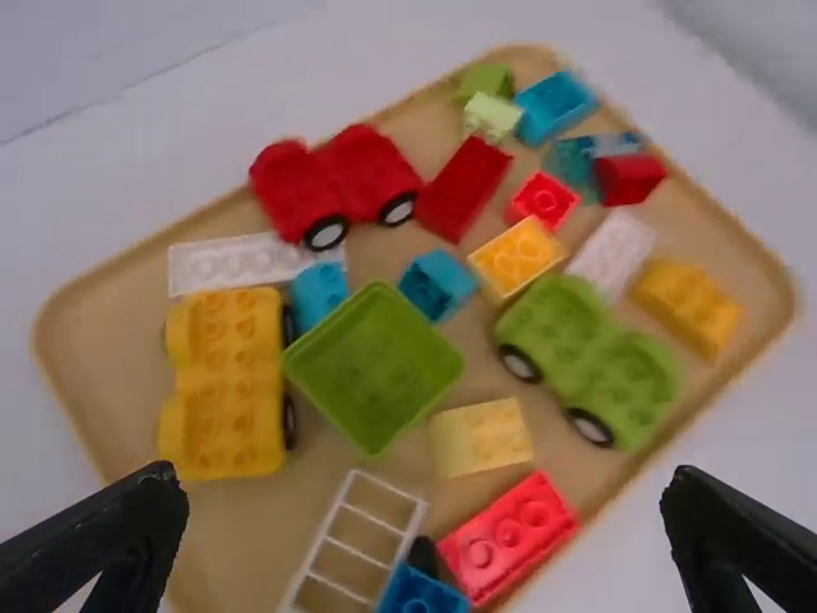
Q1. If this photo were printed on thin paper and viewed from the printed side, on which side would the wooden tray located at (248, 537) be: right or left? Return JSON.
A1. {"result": "left"}

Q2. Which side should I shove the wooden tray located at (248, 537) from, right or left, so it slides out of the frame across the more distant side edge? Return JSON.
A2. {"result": "left"}

